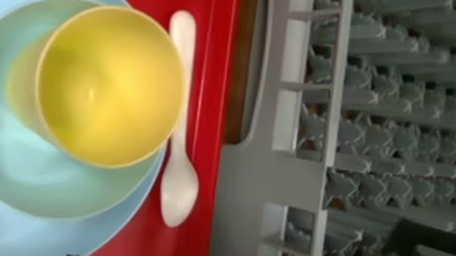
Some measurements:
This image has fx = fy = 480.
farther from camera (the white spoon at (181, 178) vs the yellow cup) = white spoon
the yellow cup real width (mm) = 77
